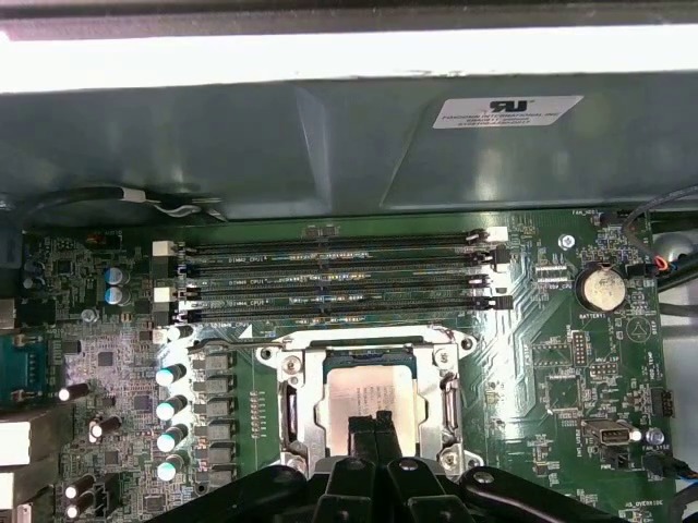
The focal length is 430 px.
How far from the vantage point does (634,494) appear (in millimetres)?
201

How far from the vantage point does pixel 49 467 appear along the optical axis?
19.0cm

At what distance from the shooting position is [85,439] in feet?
0.648

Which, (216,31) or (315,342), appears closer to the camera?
(216,31)

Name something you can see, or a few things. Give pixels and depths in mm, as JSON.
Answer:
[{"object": "cover", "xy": [300, 406], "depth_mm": 194}, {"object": "cpu", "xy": [370, 396], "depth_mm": 194}]

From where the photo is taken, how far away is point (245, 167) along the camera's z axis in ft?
0.451

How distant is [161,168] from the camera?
13.6 centimetres

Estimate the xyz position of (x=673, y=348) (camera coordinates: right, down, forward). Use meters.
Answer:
(0.169, 0.043, 0.222)

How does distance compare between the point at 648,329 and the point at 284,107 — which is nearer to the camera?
the point at 284,107

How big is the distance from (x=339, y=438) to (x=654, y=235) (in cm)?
19.5

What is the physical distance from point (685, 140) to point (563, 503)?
0.348ft

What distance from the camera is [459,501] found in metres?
0.092

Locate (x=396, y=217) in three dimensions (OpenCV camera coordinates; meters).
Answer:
(0.024, -0.023, 0.206)

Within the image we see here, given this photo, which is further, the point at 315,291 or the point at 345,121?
the point at 315,291

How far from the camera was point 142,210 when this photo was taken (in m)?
0.184

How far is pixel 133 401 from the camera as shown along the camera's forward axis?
0.199 metres

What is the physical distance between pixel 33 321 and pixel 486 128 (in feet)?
0.652
